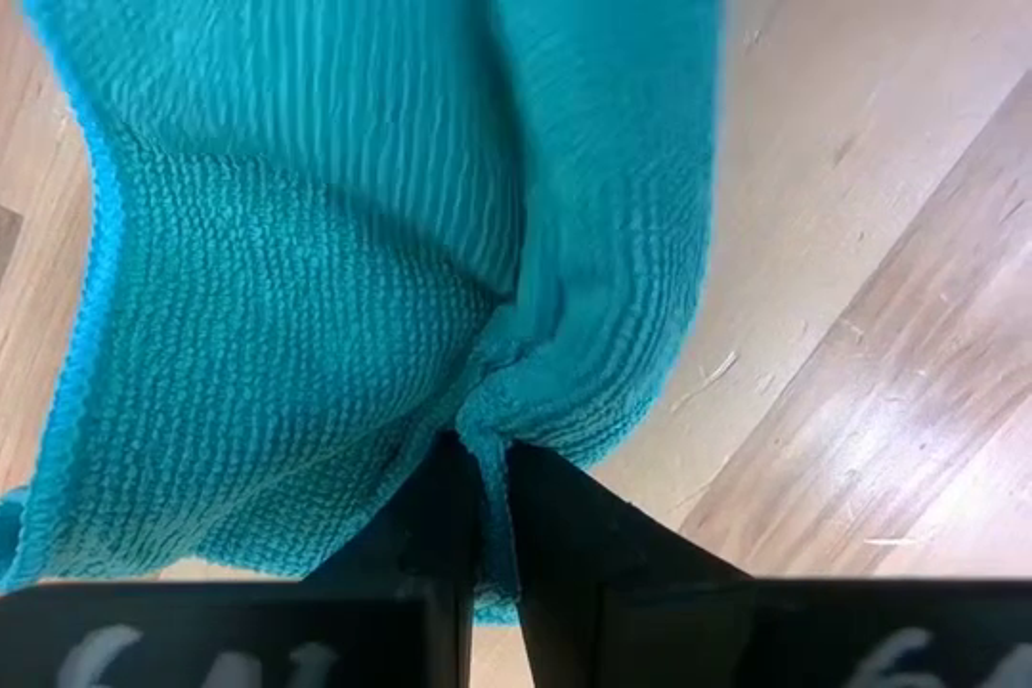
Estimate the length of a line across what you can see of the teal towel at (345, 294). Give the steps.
True span ≈ 9.5 cm
Edges: (86, 279), (692, 315)
Apparent span = √((692 − 86)² + (315 − 279)²) = 607 px
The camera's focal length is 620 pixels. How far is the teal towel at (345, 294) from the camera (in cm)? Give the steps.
Depth = focal length × true span / apparent span = 620 × 9.5 / 607 = 9.7 cm
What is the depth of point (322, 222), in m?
0.10
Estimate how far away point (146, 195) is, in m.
0.09
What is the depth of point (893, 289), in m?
0.10
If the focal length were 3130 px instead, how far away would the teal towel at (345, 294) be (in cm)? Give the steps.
Depth = focal length × true span / apparent span = 3130 × 9.5 / 607 = 49.0 cm
